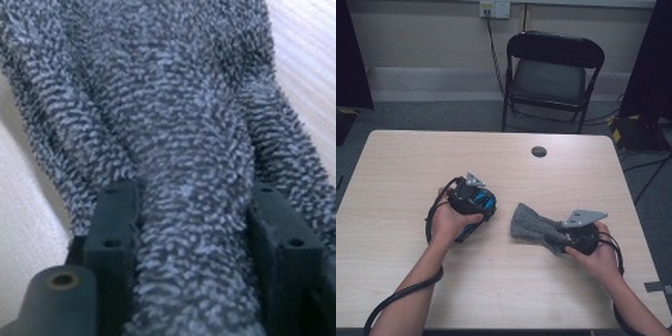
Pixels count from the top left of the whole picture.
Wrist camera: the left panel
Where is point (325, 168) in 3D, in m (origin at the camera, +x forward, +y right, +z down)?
(0.125, 0.047, 0.000)

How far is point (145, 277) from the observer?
75 millimetres

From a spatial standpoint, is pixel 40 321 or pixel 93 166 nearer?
pixel 40 321

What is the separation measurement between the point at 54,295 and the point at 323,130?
0.376ft

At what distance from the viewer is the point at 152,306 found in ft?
0.24

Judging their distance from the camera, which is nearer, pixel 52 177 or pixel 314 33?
pixel 52 177

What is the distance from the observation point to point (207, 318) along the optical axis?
71 mm

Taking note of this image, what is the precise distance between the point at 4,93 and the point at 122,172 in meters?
0.08

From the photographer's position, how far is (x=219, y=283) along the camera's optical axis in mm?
75

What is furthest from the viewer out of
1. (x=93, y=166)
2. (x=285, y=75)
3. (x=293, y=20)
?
(x=293, y=20)

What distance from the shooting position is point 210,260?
0.254 ft

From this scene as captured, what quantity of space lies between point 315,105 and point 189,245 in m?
0.10

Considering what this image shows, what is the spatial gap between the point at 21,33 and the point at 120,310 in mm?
84

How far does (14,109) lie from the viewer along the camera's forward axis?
14.3 centimetres

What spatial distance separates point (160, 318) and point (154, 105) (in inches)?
2.00

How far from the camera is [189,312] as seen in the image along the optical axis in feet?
0.23

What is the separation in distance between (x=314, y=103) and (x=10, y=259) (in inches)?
4.54

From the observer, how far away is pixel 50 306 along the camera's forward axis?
5.9cm

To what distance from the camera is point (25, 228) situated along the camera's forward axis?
11.7 cm

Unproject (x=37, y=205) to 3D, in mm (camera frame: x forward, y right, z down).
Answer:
(120, -39, 11)

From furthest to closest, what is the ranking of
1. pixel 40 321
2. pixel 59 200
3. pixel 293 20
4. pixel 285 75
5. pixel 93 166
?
pixel 293 20
pixel 285 75
pixel 59 200
pixel 93 166
pixel 40 321

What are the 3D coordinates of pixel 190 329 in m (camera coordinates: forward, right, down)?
(0.070, 0.004, 0.028)

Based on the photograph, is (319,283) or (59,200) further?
(59,200)
